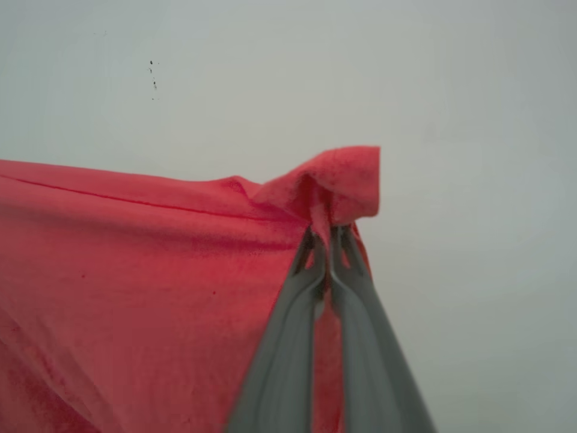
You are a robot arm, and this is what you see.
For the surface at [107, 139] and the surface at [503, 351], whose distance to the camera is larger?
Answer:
surface at [107, 139]
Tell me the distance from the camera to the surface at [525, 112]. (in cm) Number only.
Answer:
31.6
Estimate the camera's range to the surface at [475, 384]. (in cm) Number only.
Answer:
38.6
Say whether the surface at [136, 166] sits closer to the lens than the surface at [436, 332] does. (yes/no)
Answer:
no
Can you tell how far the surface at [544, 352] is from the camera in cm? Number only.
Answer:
34.3
